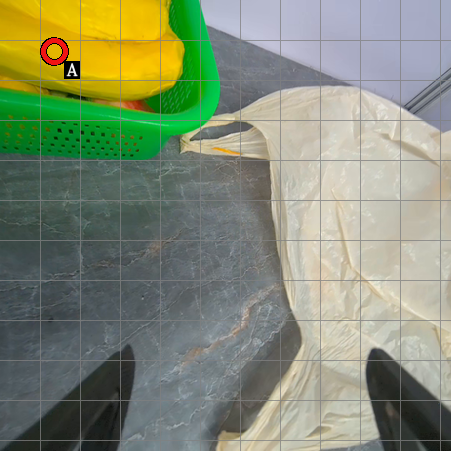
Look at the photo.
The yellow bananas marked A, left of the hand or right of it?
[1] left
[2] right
1
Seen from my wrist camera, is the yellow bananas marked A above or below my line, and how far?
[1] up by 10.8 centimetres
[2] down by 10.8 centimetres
1
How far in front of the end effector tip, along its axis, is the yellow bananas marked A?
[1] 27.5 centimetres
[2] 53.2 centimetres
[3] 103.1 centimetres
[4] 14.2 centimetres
4
